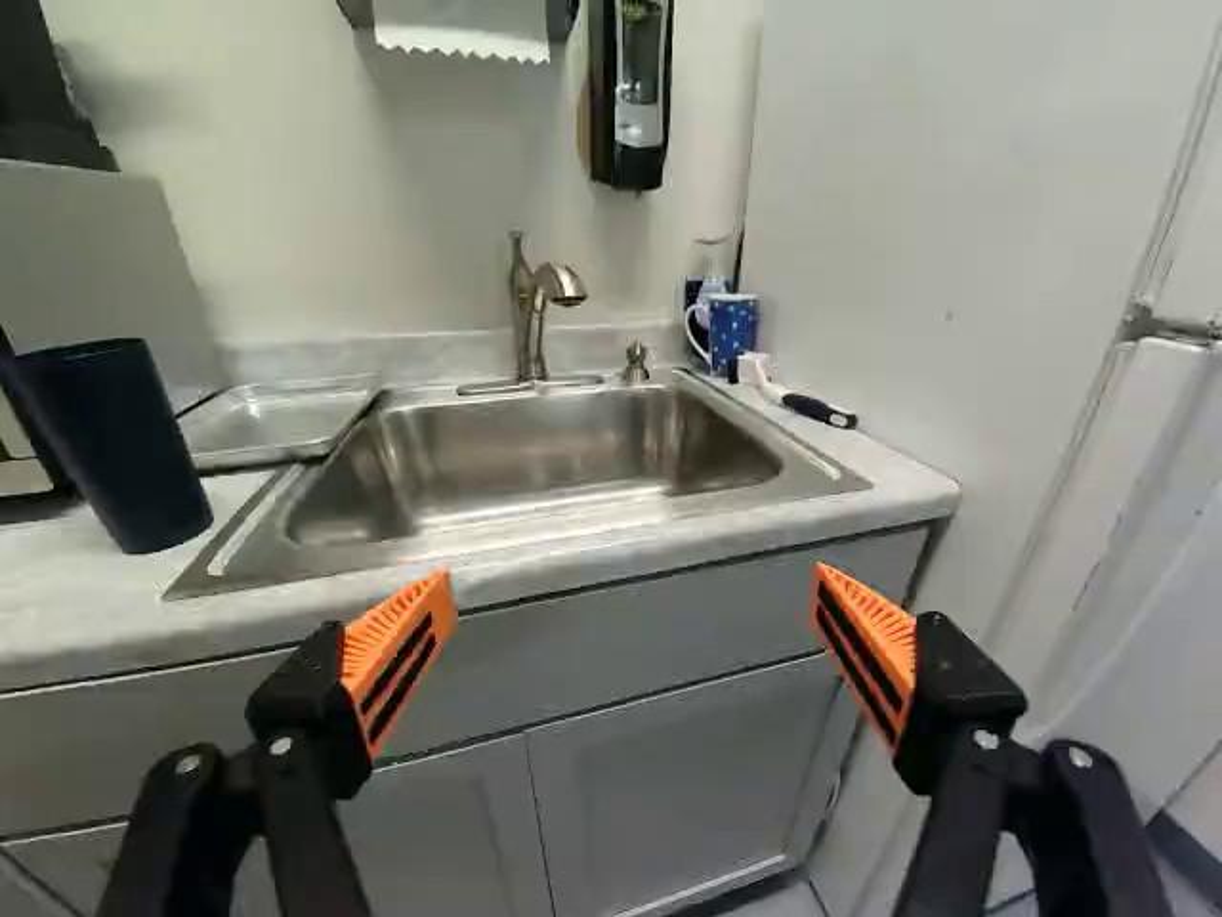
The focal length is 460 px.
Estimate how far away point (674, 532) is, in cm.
41.3
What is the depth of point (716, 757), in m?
0.567
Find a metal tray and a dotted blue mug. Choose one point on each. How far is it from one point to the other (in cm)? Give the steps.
Metal tray: pixel (277, 421), depth ≈ 66.8 cm
Dotted blue mug: pixel (728, 314), depth ≈ 80.4 cm
Difference in the image plane ≈ 72.3 cm
Depth difference = 80.4 - 66.8 = 13.6 cm
Total distance = √(difference in the image plane² + depth difference²) = √(72.3² + 13.6²) = 73.6 cm
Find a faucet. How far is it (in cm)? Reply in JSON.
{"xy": [554, 281], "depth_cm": 59.0}
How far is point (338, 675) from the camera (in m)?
0.117
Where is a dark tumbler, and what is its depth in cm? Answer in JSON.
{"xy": [125, 486], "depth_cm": 35.8}
